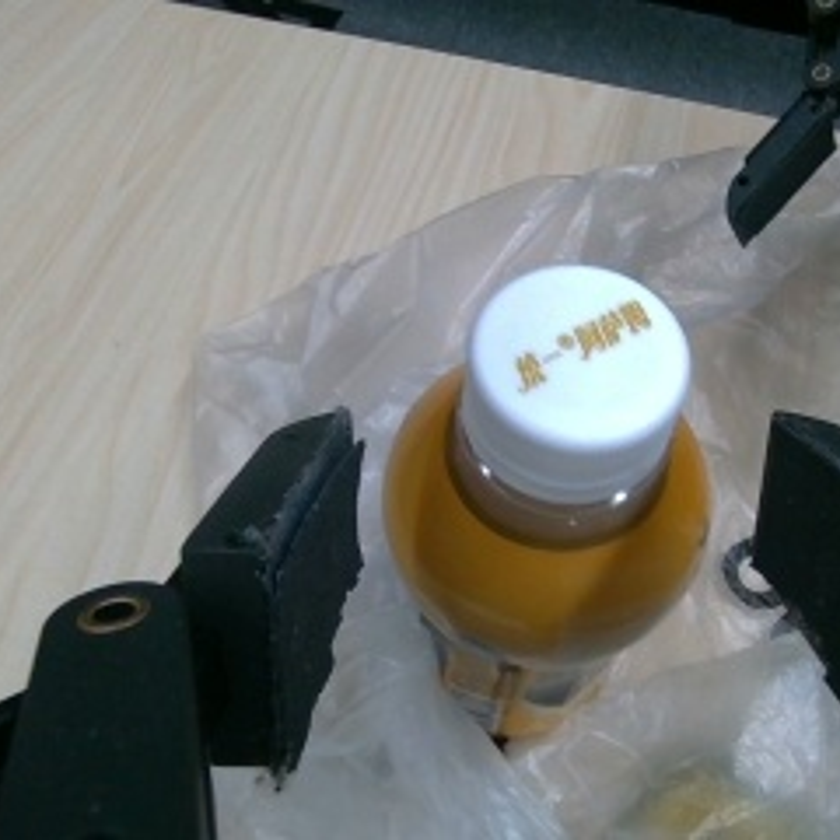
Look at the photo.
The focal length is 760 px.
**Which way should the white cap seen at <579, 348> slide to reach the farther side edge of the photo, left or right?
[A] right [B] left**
[B]

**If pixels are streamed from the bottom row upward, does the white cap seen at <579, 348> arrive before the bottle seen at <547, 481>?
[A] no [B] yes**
[A]

